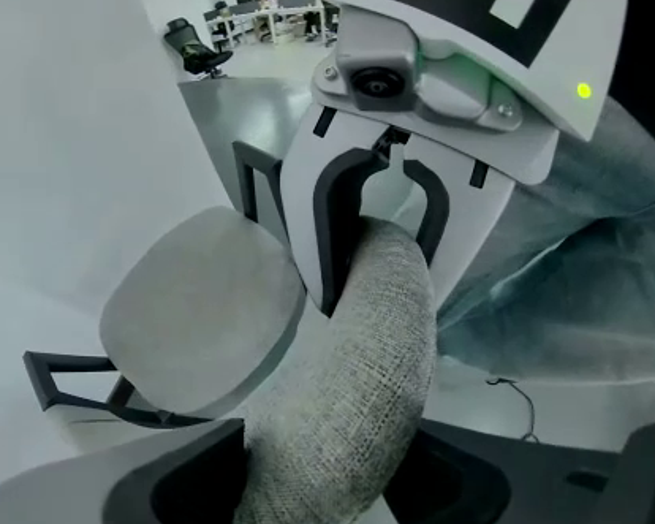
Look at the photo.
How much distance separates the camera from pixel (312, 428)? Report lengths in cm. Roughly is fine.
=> 8
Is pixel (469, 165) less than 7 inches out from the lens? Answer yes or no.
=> Yes
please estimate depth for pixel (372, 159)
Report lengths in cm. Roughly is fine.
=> 11
